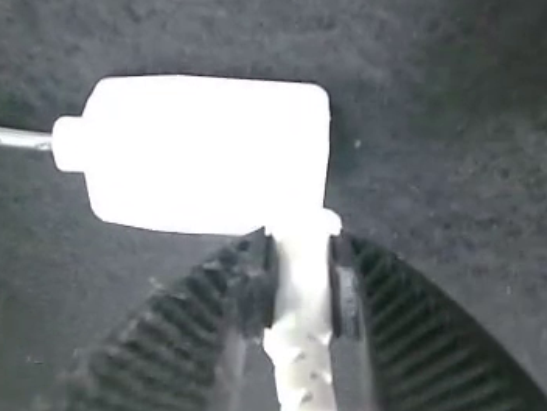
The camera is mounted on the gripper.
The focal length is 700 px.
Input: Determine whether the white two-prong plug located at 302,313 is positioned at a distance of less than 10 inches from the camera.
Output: Yes
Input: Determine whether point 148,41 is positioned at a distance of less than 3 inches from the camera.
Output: No
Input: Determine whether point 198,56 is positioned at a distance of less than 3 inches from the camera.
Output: No
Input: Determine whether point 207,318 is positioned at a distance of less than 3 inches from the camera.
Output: No
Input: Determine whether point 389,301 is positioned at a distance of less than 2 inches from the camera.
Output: No
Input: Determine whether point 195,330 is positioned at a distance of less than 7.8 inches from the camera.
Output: Yes
